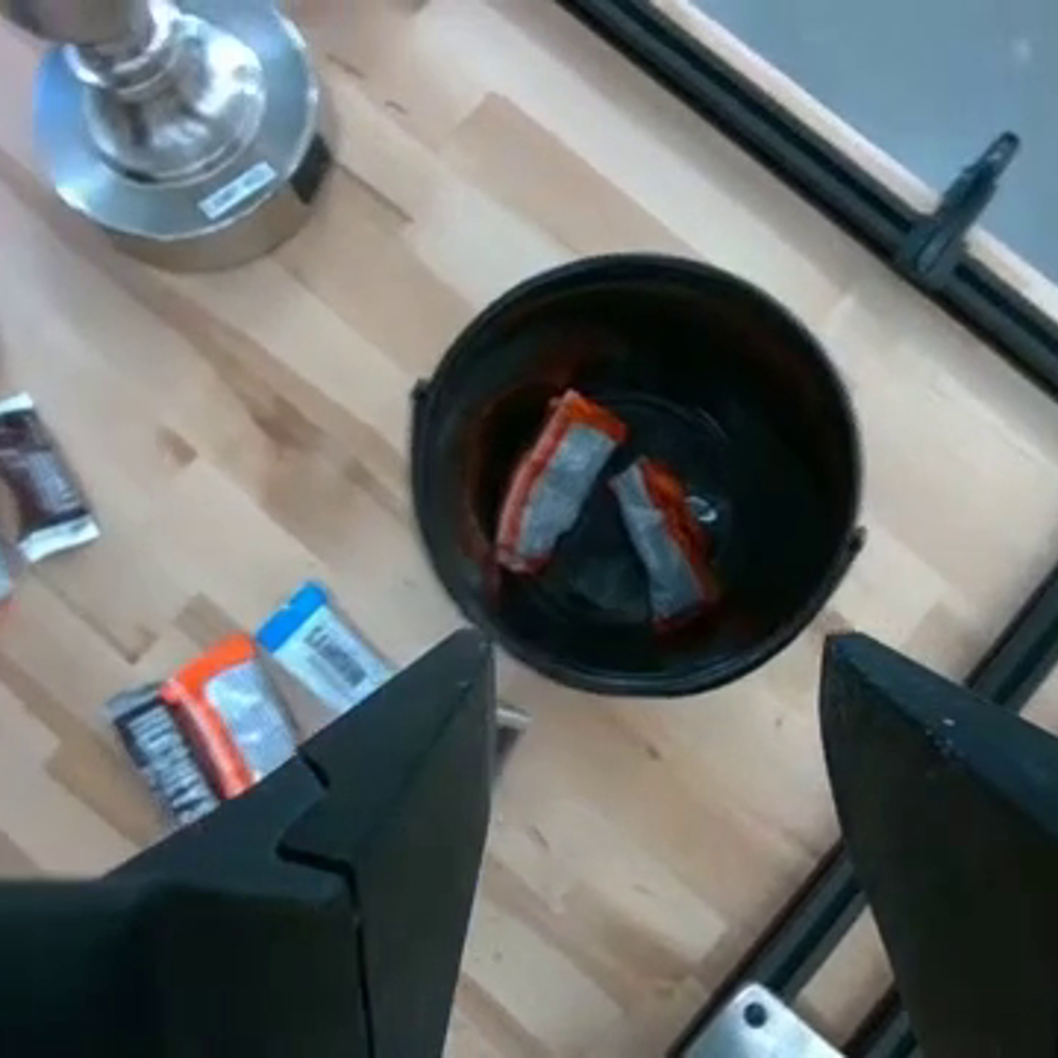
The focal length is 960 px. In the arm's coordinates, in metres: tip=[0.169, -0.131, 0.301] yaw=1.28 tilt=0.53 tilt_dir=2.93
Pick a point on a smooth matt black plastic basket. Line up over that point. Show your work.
Smooth matt black plastic basket: pixel (789, 412)
Going straight down, the gripper lands at: (656, 689)
Offset right in the picture ≈ 0.052 m
Offset up in the picture ≈ 0.104 m
Picture right, in the arm's axes = (cos(yaw), sin(yaw)) = (cos(1.28), sin(1.28)) = (0.287, 0.958)
Picture up, in the arm's axes = (-sin(yaw), cos(yaw)) = (-0.958, 0.287)
Move = offset right · picture right + offset up · picture up = 0.052 · (0.287, 0.958) + 0.104 · (-0.958, 0.287) = (-0.085, 0.080) m
Target = tip + move = (0.169, -0.131) + (-0.085, 0.080) = (0.084, -0.051) m
Distance to move = √((-0.085)² + 0.080²) = 0.117 m
Lined up already (within 0.02 m)? 0.117 ≥ 0.02, so no
